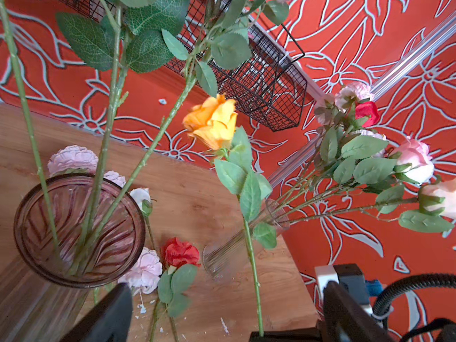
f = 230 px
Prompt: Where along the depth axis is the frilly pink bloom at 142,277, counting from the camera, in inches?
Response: 14.8 inches or so.

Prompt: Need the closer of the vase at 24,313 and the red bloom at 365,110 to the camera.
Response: It looks like the vase is nearer.

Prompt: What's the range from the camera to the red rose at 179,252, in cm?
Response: I'd estimate 44.7 centimetres.

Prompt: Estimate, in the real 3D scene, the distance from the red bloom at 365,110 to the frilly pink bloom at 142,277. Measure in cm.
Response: Around 49.5 centimetres.

